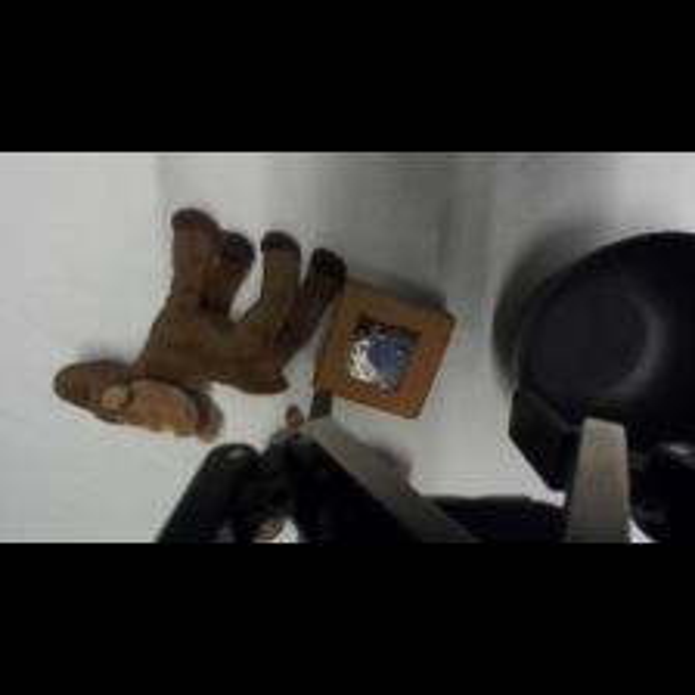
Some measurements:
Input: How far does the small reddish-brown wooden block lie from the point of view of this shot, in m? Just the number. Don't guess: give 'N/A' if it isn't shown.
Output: 0.294
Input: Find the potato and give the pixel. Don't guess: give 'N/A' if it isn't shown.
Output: N/A
